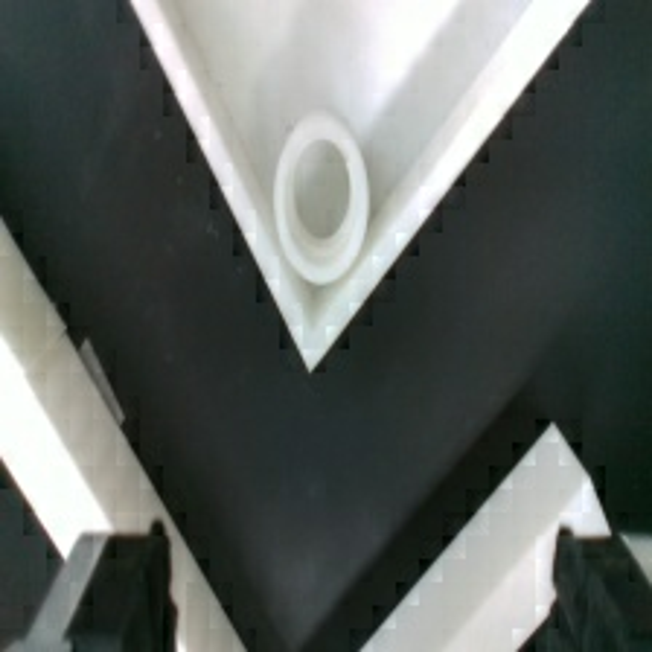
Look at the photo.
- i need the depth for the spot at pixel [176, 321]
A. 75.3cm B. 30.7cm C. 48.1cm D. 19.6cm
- D
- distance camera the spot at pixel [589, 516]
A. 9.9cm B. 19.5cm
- B
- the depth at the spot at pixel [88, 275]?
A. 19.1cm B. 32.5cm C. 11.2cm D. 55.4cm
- A
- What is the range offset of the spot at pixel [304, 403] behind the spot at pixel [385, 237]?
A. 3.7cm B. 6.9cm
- A
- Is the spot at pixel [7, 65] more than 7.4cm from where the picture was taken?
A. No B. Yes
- B
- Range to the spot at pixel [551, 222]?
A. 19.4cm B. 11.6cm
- A
